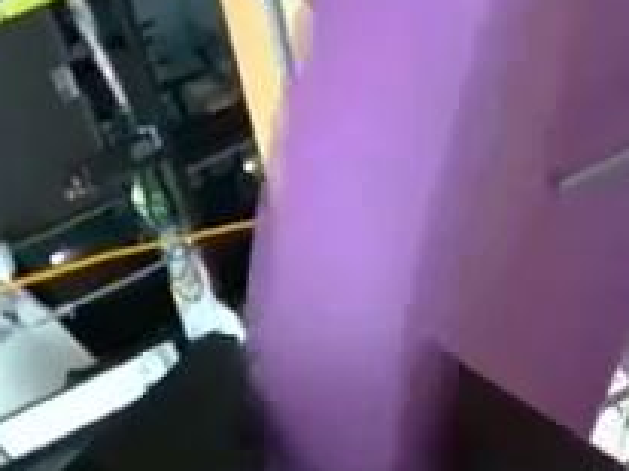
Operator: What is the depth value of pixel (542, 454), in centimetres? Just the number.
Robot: 8.0
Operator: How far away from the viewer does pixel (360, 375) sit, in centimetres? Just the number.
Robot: 7.8
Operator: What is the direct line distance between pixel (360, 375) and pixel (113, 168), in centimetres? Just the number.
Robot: 219.0
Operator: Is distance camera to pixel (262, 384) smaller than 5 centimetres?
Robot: no
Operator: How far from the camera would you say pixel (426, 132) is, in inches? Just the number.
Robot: 2.8
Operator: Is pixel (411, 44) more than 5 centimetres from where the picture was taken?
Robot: yes
